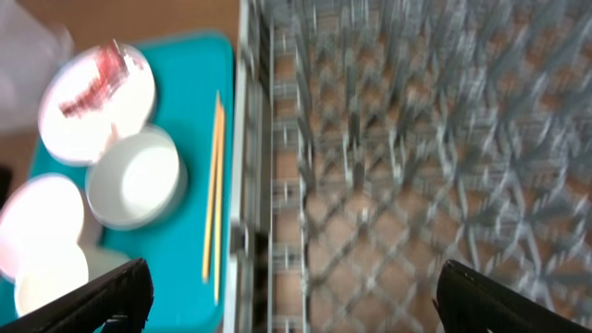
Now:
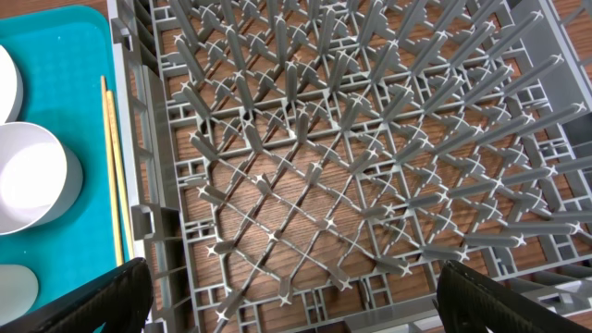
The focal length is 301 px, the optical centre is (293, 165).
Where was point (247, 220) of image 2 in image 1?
[337, 257]
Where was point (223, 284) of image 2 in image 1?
[302, 319]
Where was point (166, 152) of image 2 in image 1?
[266, 172]
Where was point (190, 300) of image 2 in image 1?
[266, 328]
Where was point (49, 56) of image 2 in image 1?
[180, 74]
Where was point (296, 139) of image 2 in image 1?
[400, 177]
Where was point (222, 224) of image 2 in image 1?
[309, 254]
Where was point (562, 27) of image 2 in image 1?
out of view
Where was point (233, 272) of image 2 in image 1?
[313, 309]
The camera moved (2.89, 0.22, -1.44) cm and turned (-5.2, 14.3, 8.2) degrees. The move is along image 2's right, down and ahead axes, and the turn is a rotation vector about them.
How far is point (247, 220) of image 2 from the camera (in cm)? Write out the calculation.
Same point in image 1: (337, 257)
Lens distortion: small
Without the rotation = (337, 257) rotated by (5.2, -14.3, -8.2) degrees = (272, 225)
Disparity in x = 272 - 247 = 25 px
Pixels from centre = 272 - 293 = -21 px
Depth = (focal length × move right - pixels from centre × move ahead) / disparity = (301 × 2.89 - (-21) × (-1.44)) / 25 = (869.89 - 30.24) / 25 = 839.65 / 25 = 33.6 cm
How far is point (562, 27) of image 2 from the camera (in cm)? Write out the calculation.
Same point in image 1: out of view, so can't triangulate
Estimated depth ≈ 33.3 cm
